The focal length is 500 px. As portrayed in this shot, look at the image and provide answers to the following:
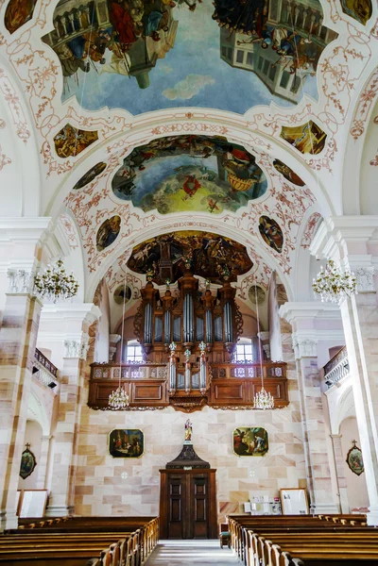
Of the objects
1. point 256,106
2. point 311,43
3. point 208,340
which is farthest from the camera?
point 208,340

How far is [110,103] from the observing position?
12.2 meters

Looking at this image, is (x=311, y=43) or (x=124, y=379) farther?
(x=124, y=379)

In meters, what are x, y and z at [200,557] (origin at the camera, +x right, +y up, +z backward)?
(0.24, -5.68, -10.39)

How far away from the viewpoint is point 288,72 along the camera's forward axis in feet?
37.1

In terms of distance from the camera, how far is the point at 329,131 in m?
11.7

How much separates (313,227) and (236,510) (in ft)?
29.9

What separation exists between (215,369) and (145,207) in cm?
616

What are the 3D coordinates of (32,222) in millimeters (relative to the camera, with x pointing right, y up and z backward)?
(-3556, 1386, -11453)

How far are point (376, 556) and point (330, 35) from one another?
9396 millimetres

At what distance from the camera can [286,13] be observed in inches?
403

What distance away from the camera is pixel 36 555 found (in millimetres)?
4992

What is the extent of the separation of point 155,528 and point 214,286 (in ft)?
33.7

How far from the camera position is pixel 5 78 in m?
10.2

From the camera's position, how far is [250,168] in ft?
49.5

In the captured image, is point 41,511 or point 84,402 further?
point 84,402

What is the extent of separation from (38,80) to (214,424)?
11.7 meters

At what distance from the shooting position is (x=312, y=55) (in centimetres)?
1072

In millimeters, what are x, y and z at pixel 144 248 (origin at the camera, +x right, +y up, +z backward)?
(-1767, 1358, -19828)

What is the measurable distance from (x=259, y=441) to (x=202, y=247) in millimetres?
7696

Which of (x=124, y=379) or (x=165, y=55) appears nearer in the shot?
(x=165, y=55)

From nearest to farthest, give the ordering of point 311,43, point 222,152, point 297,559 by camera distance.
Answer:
point 297,559, point 311,43, point 222,152

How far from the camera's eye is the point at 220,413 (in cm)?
1703
